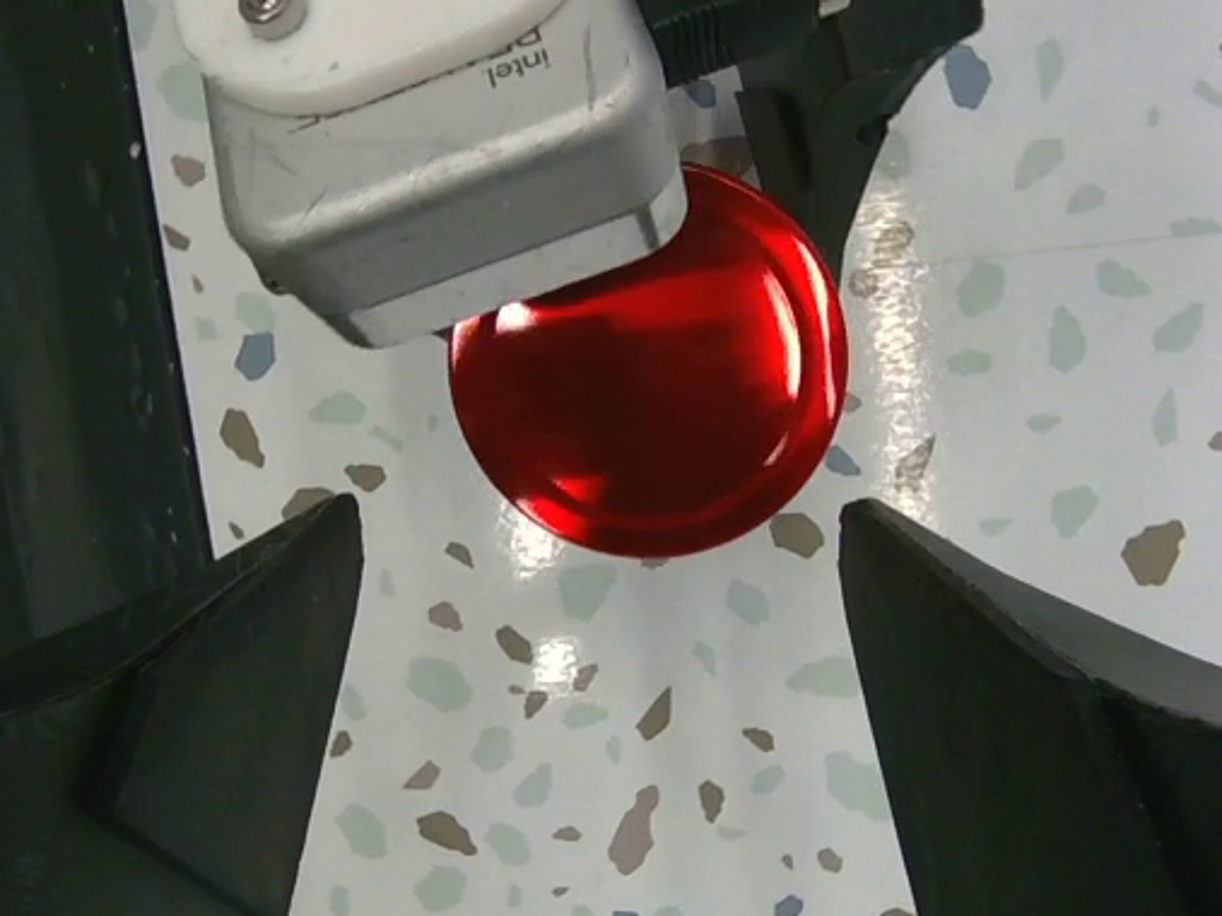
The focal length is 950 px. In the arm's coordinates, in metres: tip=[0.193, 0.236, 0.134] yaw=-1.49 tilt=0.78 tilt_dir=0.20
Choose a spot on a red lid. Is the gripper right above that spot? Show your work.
Red lid: pixel (647, 406)
Spot straight below the gripper: (598, 517)
Gap right in the picture: about 0.007 m
Gap up in the picture: about 0.017 m
Picture right, in the arm's axes = (cos(yaw), sin(yaw)) = (cos(-1.49), sin(-1.49)) = (0.081, -0.997)
Picture up, in the arm's axes = (-sin(yaw), cos(yaw)) = (0.997, 0.081)
Move = gap right * picture right + gap up * picture up = 0.007 * (0.081, -0.997) + 0.017 * (0.997, 0.081) = (0.018, -0.006) m
New position = tip + move = (0.193, 0.236) + (0.018, -0.006) = (0.211, 0.230) m
Distance to move = sqrt(0.018^2 + (-0.006)^2) = 0.019 m
Lined up (within 0.02 m)? 0.019 < 0.02, so yes
